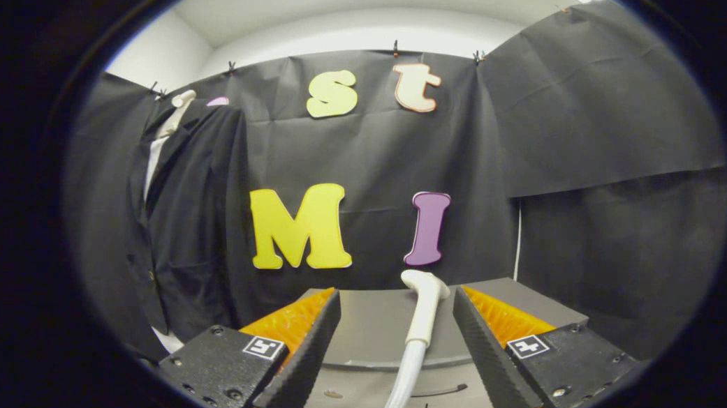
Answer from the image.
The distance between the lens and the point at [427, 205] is 78.3 centimeters.
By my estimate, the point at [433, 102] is 75.5 centimeters from the camera.
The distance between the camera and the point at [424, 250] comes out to 78.5 centimeters.
